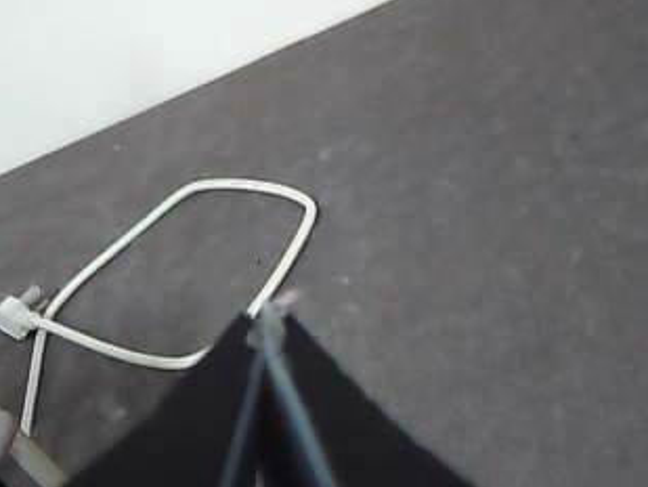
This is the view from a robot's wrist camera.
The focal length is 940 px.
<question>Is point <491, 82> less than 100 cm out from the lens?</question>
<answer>yes</answer>
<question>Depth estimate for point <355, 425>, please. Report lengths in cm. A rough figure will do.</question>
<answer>approx. 10 cm</answer>
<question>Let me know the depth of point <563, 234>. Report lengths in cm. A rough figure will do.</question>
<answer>approx. 54 cm</answer>
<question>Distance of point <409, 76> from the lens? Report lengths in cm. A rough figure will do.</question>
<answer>approx. 72 cm</answer>
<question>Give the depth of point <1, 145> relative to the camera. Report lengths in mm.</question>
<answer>approx. 887 mm</answer>
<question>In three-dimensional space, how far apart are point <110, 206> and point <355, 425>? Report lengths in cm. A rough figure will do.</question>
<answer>approx. 70 cm</answer>
